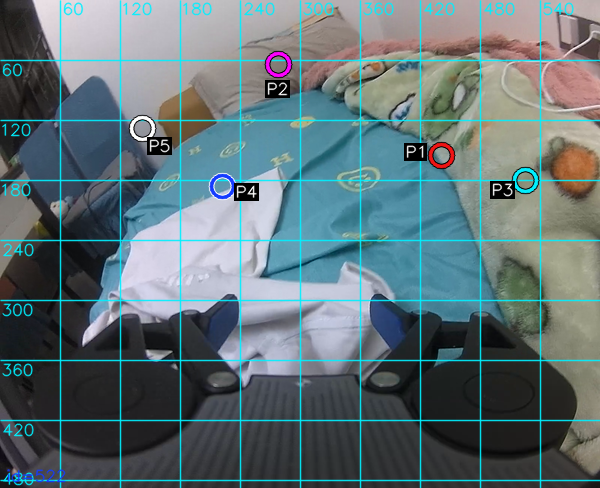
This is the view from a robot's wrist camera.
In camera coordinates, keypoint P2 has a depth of 911 mm.
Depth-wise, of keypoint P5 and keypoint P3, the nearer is keypoint P3.
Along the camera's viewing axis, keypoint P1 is 382 mm out.
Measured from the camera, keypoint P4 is 579 mm away.
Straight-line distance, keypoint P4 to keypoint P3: 544 mm.
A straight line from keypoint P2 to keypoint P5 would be 760 mm long.
